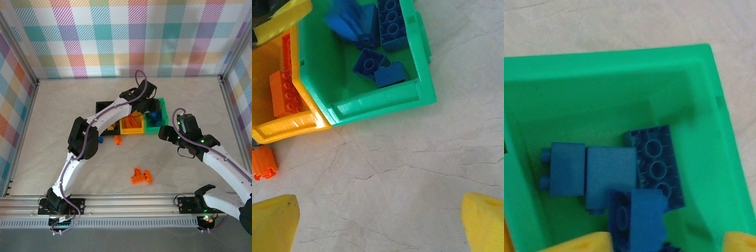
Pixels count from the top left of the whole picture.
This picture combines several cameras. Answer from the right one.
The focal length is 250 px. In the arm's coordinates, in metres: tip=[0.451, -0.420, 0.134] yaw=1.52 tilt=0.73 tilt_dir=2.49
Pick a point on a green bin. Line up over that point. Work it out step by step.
Green bin: at (593, 64)
Going straight down, the gripper lands at: (626, 226)
Error right in the picture ≈ -0.024 m
Error up in the picture ≈ 0.078 m
Picture right, in the arm's axes = (cos(yaw), sin(yaw)) = (cos(1.52), sin(1.52)) = (0.051, 0.999)
Picture up, in the arm's axes = (-sin(yaw), cos(yaw)) = (-0.999, 0.051)
Move = error right × picture right + error up × picture up = -0.024 × (0.051, 0.999) + 0.078 × (-0.999, 0.051) = (-0.079, -0.020) m
New position = tip + move = (0.451, -0.420) + (-0.079, -0.020) = (0.372, -0.440) m
Distance to move = √((-0.079)² + (-0.020)²) = 0.081 m
Lined up before moving (within 0.02 m)? 0.081 ≥ 0.02, so no
